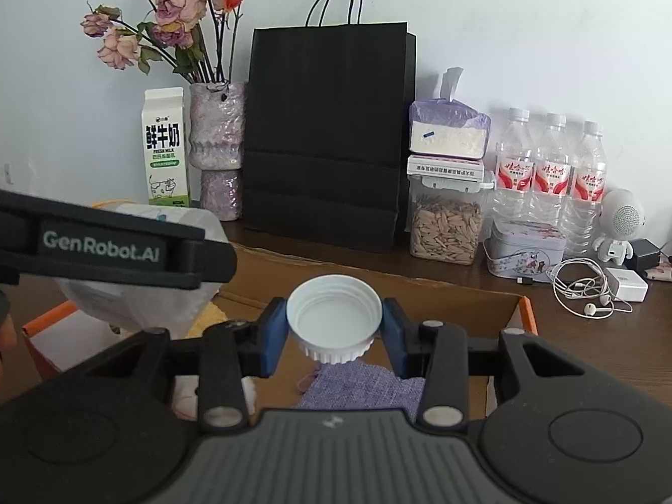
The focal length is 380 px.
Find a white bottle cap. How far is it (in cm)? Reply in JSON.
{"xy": [334, 321], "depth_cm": 12.9}
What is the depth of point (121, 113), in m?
0.810
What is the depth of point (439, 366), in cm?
7.4
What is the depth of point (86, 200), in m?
0.950
